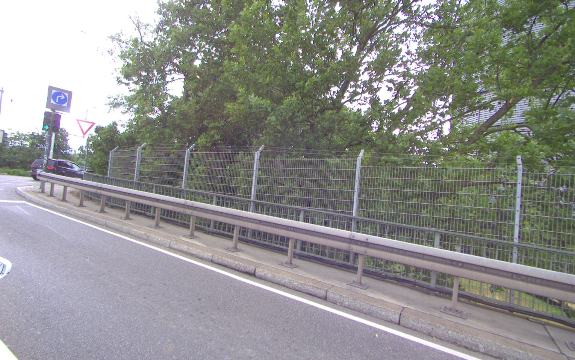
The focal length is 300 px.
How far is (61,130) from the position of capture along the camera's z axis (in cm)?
4294

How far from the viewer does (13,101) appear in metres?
23.0

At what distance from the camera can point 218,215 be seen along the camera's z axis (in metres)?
6.32

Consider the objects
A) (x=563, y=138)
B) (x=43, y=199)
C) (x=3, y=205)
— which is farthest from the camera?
(x=43, y=199)

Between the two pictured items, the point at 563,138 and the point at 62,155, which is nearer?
the point at 563,138

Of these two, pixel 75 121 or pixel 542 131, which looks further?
pixel 75 121

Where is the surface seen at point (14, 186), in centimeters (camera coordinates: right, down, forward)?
(-1395, -8, 1501)

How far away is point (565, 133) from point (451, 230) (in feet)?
9.23

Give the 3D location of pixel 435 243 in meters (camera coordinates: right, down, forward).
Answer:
(2.90, 1.05, 5.85)

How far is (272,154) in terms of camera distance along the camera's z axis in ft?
33.0

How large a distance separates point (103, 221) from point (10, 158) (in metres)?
44.9

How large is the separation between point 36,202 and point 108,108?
12030mm

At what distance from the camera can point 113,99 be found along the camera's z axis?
19237 mm

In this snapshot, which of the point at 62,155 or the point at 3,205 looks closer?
the point at 3,205

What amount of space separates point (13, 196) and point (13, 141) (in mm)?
48114

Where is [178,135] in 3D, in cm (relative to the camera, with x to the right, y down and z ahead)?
(-445, -205, 1193)

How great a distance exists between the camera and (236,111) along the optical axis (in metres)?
8.21

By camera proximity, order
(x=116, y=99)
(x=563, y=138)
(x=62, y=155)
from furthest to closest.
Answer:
(x=62, y=155)
(x=116, y=99)
(x=563, y=138)

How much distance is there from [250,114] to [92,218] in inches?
203

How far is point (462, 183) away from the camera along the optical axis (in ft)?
18.8

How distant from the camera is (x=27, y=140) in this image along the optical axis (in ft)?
150

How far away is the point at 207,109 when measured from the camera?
39.0 feet

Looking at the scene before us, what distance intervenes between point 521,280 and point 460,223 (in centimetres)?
212
